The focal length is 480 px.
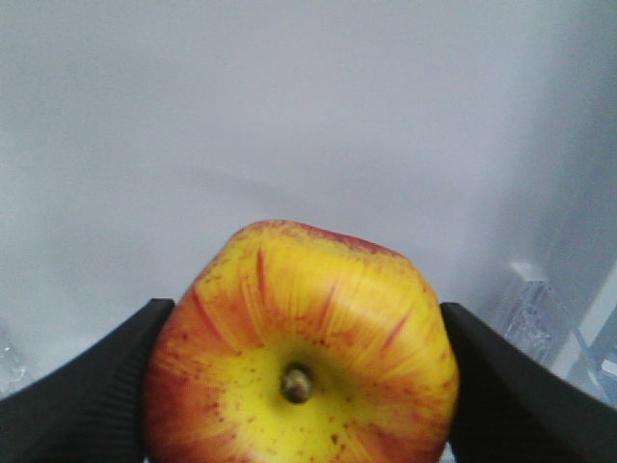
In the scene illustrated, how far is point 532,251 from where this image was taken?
0.204 meters

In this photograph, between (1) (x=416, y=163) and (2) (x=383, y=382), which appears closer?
(2) (x=383, y=382)

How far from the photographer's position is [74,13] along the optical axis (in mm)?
160

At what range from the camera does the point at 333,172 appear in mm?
186

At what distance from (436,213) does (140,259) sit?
0.416 feet

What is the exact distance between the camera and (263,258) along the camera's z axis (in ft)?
0.321

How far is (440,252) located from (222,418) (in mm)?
138

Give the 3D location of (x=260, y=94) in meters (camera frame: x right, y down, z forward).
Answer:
(-0.017, -0.044, 0.173)

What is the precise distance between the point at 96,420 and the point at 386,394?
51mm

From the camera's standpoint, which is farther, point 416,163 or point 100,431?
point 416,163

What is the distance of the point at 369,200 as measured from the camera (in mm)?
192

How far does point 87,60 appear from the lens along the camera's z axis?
0.168 metres

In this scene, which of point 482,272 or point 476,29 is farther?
point 482,272

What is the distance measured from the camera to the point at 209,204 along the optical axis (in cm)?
19.4

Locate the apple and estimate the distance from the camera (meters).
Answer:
(298,358), 0.096 meters

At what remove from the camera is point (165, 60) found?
0.168m

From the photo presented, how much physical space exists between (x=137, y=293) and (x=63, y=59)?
109 mm

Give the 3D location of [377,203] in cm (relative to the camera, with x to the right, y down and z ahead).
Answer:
(2.8, -0.5, 19.3)
